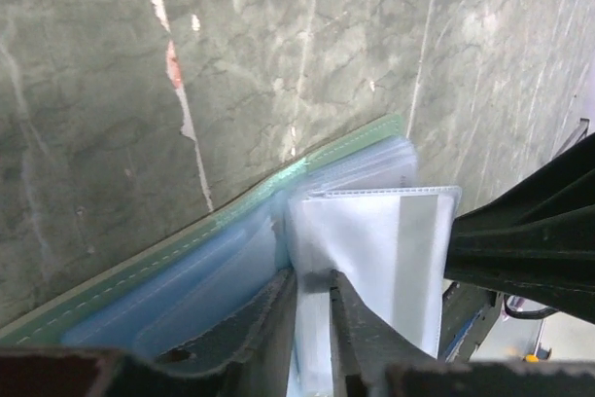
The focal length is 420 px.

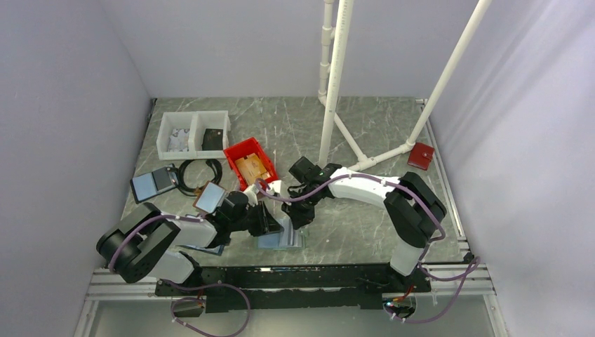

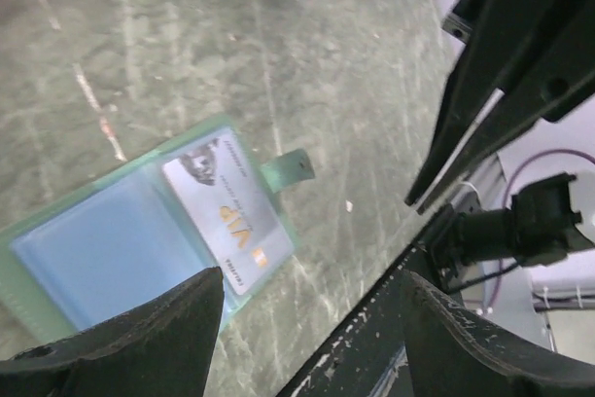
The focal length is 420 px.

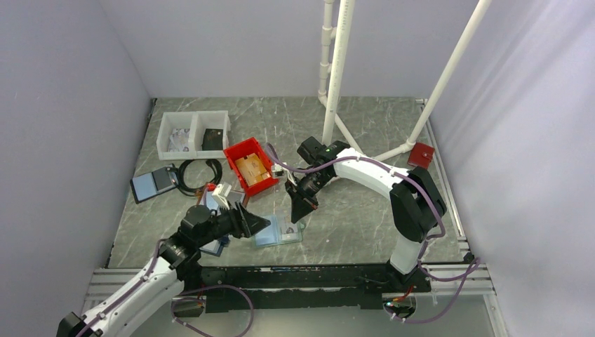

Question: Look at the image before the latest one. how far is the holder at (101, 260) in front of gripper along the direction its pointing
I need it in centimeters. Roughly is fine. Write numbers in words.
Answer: Three centimetres

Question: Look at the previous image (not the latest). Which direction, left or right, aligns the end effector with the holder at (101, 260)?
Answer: Left

